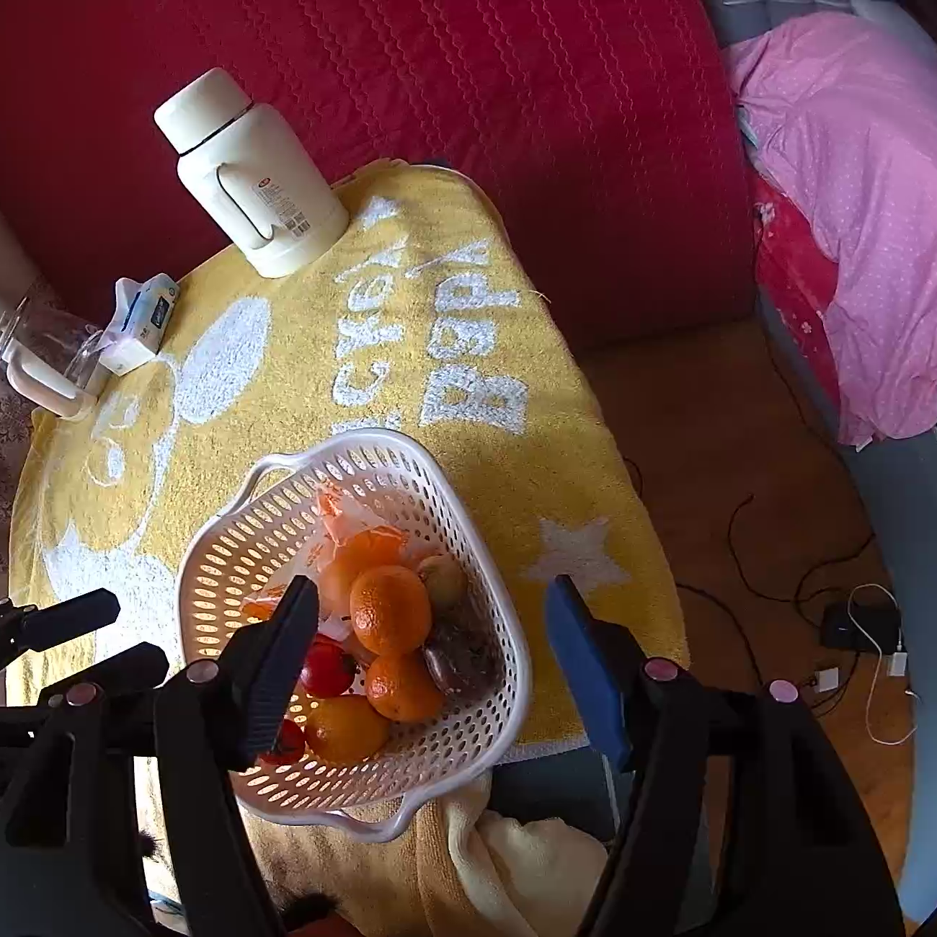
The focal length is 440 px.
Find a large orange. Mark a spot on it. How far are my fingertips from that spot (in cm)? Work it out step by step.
Where the fingertips would meet: pixel (431, 595), depth ≈ 12.9 cm
Large orange: pixel (390, 606), depth ≈ 17.6 cm
Ahead = object depth - fingertip depth = 17.6 - 12.9 = 4.7 cm
Right of the fingertips ≈ -1.6 cm
Down from the fingertips ≈ 1.8 cm
Distance = √(ahead² + right² + down²) = √(4.7² + (-1.6)² + 1.8²) = 5.3 cm
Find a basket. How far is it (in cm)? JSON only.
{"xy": [386, 470], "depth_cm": 22.3}
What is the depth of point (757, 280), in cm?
82.4
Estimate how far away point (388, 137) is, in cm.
69.6
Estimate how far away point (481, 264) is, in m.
0.340
